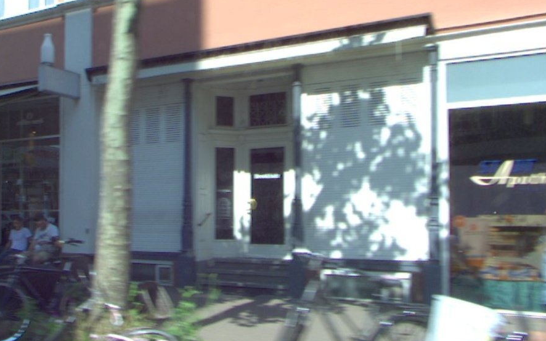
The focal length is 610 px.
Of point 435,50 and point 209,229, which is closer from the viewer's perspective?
point 435,50

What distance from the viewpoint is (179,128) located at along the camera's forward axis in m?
11.6

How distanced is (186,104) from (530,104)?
559 cm

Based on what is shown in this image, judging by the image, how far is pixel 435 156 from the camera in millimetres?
9646

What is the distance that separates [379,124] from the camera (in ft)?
33.4

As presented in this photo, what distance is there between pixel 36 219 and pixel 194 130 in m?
3.86

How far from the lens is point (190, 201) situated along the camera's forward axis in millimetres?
11202

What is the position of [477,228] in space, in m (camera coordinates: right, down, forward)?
(3.00, 0.85, 9.68)

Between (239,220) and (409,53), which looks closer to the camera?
(409,53)

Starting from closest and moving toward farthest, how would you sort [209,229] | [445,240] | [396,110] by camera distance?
[445,240] → [396,110] → [209,229]

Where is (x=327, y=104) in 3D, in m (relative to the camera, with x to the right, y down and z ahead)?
(0.88, -1.07, 10.52)

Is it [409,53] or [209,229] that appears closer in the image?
[409,53]

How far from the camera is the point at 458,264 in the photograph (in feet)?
31.4

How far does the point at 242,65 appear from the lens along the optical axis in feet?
34.9

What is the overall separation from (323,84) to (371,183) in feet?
6.00

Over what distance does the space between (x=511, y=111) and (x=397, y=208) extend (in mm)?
2155

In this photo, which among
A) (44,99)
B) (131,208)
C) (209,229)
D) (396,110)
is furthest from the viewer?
(44,99)

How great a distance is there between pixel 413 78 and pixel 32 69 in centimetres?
797

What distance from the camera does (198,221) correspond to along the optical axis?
37.5ft

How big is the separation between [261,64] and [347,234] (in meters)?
3.16

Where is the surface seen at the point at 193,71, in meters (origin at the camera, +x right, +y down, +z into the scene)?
(-1.45, -1.74, 10.97)

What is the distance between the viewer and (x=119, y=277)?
577cm

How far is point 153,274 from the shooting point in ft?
38.7
